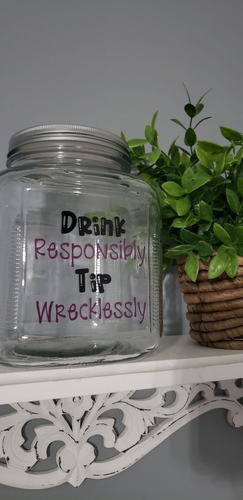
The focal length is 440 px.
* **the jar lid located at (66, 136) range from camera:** 43.1 centimeters
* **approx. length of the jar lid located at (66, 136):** 11.3 centimeters
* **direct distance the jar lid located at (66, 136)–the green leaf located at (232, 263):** 20.8 centimeters
